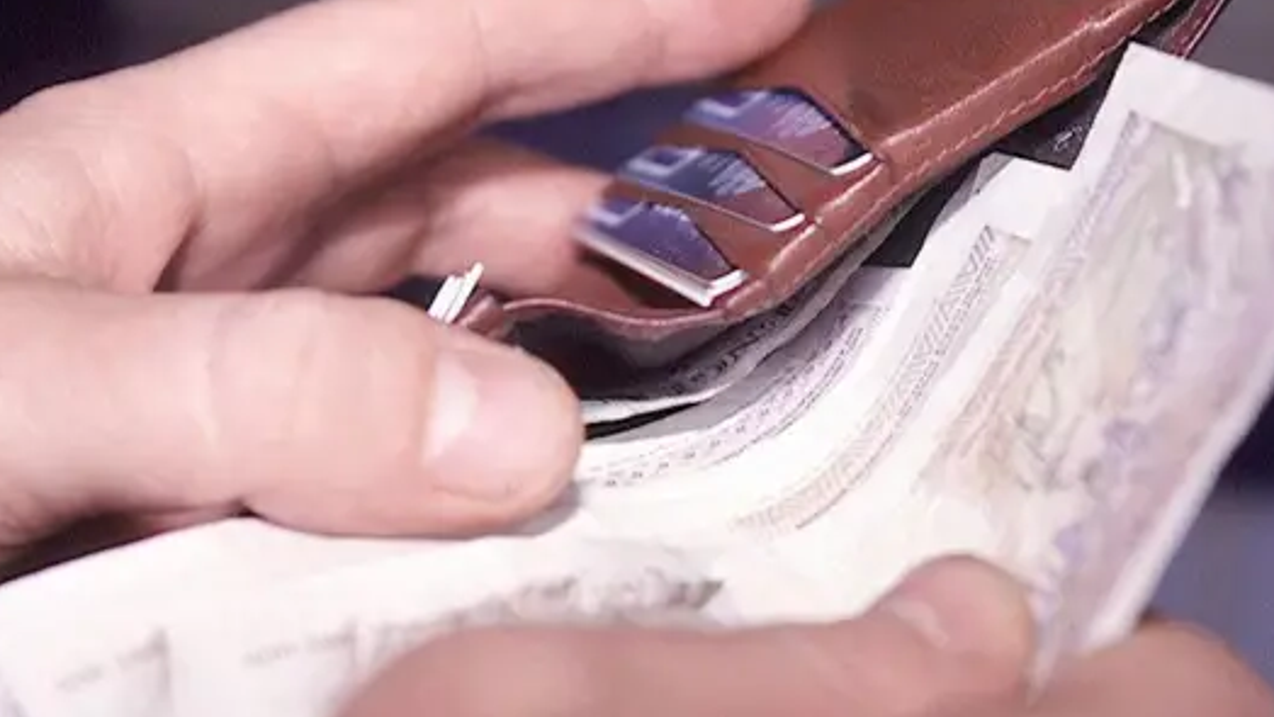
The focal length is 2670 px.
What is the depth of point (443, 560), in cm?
27.3
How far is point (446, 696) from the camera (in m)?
0.228
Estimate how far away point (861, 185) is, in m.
0.289
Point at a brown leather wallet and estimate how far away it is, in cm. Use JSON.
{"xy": [900, 108], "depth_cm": 29.5}
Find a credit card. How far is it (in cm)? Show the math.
Location: (713, 183)
Edges: (635, 156), (798, 215)
Apparent size = √((798 - 635)² + (215 - 156)²) = 173 px
Actual size ≈ 2.0 cm
Distance = focal length · actual size / apparent size = 2670 · 2.0 / 173 = 30.9 cm
